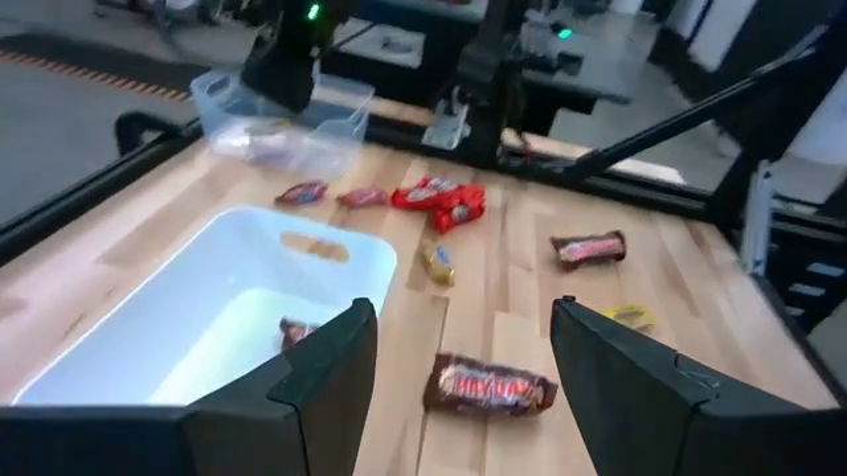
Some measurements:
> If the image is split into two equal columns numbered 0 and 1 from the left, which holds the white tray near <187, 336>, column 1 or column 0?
column 0
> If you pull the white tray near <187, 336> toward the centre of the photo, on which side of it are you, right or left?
right
